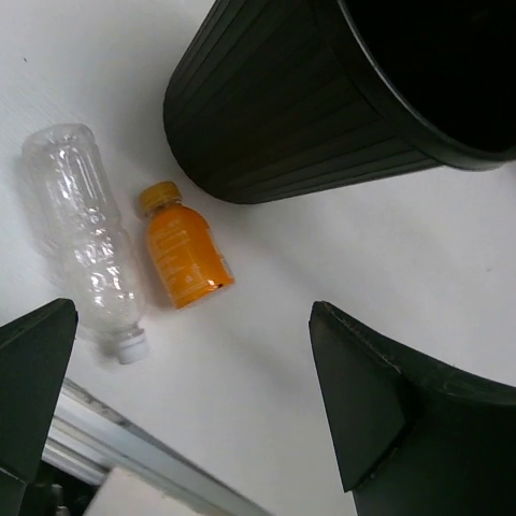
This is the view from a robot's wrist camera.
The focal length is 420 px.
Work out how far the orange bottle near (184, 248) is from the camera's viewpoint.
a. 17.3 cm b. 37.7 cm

b

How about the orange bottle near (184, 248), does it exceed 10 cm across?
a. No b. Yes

a

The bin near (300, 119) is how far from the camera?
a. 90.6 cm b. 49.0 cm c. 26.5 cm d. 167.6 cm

c

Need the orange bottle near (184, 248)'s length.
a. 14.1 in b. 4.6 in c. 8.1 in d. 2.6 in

b

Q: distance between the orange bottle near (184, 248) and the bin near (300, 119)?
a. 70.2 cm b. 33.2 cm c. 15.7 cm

c

